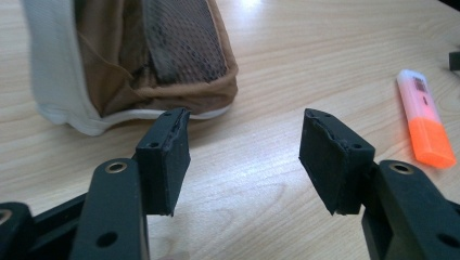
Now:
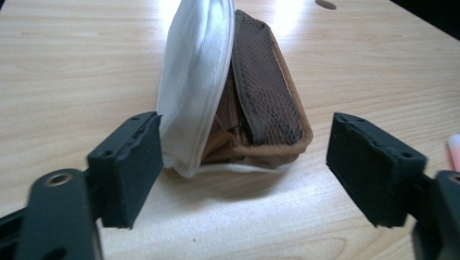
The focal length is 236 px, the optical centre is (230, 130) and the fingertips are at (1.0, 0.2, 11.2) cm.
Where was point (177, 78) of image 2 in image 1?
out of view
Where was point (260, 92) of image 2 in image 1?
[172, 26]
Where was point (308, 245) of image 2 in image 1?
[245, 194]
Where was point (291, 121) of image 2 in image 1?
[210, 56]
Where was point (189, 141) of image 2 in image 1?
[64, 79]
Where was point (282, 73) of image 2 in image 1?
[211, 12]
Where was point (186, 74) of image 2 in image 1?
out of view
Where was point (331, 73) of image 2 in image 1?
[278, 19]
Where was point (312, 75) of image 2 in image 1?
[257, 22]
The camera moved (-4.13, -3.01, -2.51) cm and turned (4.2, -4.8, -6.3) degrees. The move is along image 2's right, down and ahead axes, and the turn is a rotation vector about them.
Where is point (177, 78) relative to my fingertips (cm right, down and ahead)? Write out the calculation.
In image 1: out of view, so can't triangulate
Estimated depth ≈ 13.6 cm
Right of the camera = (x - centre x) × depth / focal length = (177 - 230) × 13.6 / 236 = -3.1 cm
Down from the camera = (y - centre y) × depth / focal length = (78 - 130) × 13.6 / 236 = -3.0 cm
From the fingertips = (right, down, depth) - fingertips = (-3.1, -3.0, 13.6) - (1.0, 0.2, 11.2) = (-4.1, -3.2, 2.4) cm
Between the fingers? no
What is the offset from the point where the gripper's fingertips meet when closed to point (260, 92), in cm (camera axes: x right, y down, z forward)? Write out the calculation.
In image 1: (172, 26)
Lens distortion: small
Without the rotation = (172, 26) rotated by (-4.2, 4.8, 6.3) degrees = (204, 43)
Disparity in x = 204 - 260 = -56 px
Pixels from centre = 204 - 230 = -26 px
Depth = (focal length × move right - pixels from centre × move ahead) / disparity = (236 × (-4.13) - (-26) × (-2.51)) / (-56) = (-974.68 - 65.26) / (-56) = -1039.94 / (-56) = 18.6 cm
Right of the camera = (x - centre x) × depth / focal length = (260 - 230) × 18.6 / 236 = 2.4 cm
Down from the camera = (y - centre y) × depth / focal length = (92 - 130) × 18.6 / 236 = -3.0 cm
From the fingertips = (right, down, depth) - fingertips = (2.4, -3.0, 18.6) - (1.0, 0.2, 11.2) = (1.4, -3.2, 7.4) cm
Between the fingers? no
